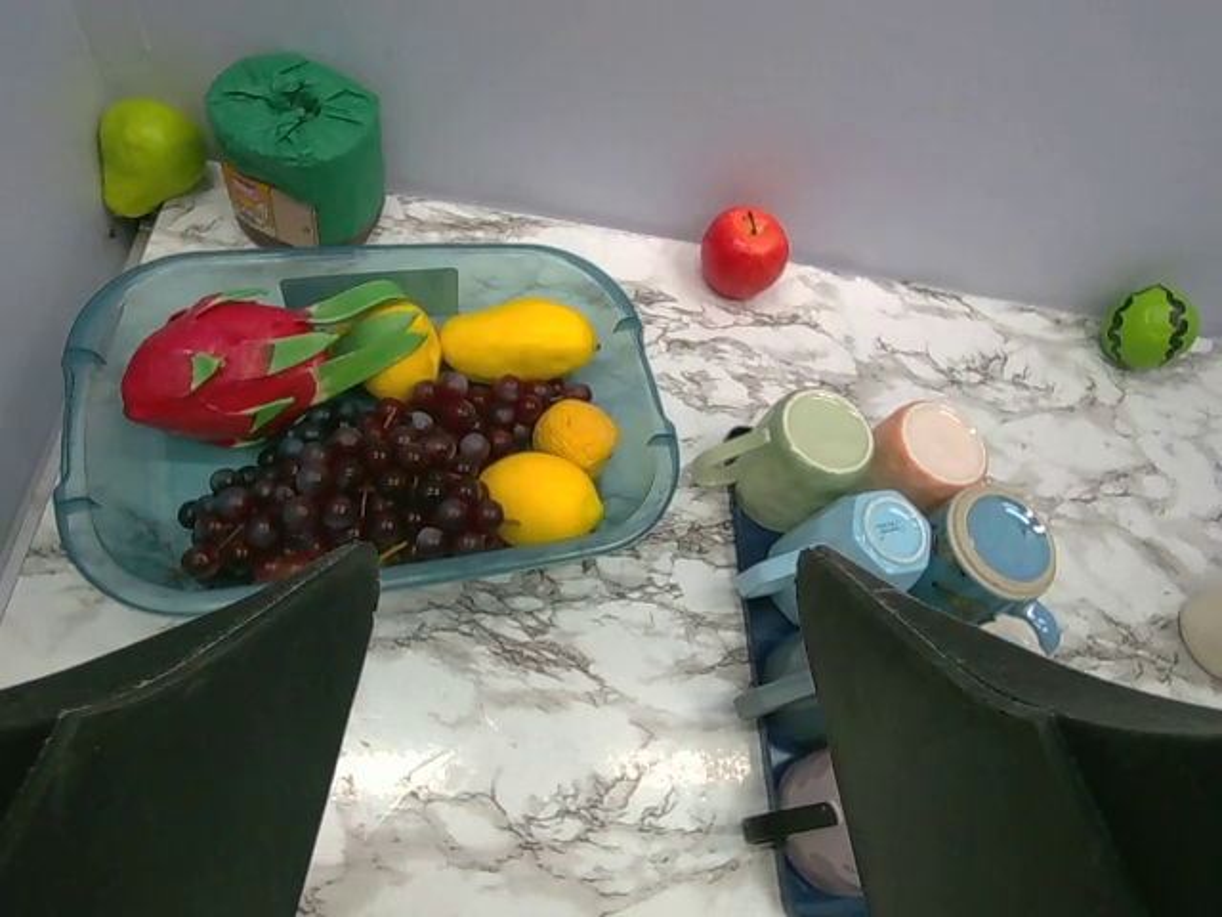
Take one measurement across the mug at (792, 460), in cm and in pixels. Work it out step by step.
Physical span ≈ 11.4 cm
Edge pixels: (737, 499), (861, 414)
Span in pixels = √((861 − 737)² + (499 − 414)²) = 150 px
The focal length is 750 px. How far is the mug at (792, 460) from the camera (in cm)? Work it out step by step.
Distance = focal length × physical span ÷ span in pixels = 750 × 11.4 ÷ 150 = 57.0 cm
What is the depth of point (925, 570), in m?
0.53
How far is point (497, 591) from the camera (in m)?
0.52
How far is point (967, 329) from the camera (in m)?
0.77
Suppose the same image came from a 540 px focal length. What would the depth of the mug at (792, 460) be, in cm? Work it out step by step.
Distance = focal length × physical span ÷ span in pixels = 540 × 11.4 ÷ 150 = 41.0 cm
